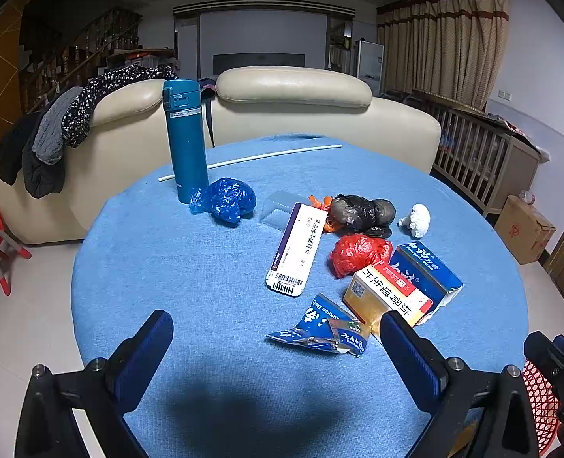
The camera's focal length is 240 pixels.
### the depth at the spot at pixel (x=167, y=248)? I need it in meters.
0.318 m

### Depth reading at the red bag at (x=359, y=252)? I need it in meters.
0.274 m

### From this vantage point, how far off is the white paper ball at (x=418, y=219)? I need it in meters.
0.342 m

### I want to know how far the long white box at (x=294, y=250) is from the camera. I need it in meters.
0.287 m

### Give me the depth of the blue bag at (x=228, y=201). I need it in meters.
0.337 m

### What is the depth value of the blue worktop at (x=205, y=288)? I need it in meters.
0.266 m

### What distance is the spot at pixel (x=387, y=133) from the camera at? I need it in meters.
0.766 m

